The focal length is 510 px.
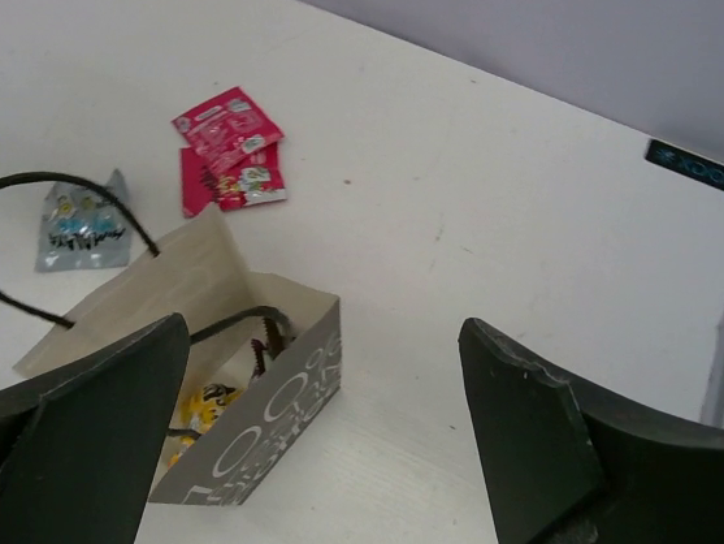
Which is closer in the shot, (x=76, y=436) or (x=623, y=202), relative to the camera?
(x=76, y=436)

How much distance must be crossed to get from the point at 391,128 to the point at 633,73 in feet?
0.852

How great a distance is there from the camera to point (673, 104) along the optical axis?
0.550 metres

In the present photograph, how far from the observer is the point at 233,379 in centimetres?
44.5

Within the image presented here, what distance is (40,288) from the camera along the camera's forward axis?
483 mm

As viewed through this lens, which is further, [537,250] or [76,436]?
[537,250]

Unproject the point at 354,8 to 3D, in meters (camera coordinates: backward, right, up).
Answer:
(-0.639, -0.010, 0.333)

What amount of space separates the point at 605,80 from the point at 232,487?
1.805 ft

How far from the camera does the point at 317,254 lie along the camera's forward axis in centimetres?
50.8

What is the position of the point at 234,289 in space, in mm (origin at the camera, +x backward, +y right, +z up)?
(-366, -92, -13)

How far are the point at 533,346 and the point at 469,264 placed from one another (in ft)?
0.322

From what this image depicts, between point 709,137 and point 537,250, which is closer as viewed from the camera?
point 537,250

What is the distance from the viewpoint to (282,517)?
40.9cm

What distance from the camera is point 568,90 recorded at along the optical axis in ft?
1.949

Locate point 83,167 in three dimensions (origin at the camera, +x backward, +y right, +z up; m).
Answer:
(-0.543, -0.304, 0.114)

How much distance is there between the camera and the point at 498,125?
1.910 ft

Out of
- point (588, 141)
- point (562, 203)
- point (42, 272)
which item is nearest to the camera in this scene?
point (42, 272)

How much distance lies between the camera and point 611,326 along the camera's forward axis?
48.8 centimetres

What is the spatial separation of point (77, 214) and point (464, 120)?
1.410 ft

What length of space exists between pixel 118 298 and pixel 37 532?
0.694ft

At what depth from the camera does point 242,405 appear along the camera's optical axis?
0.795 ft

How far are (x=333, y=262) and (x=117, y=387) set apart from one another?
40.5 centimetres

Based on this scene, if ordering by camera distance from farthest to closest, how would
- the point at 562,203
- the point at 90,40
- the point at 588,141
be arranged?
the point at 90,40, the point at 588,141, the point at 562,203
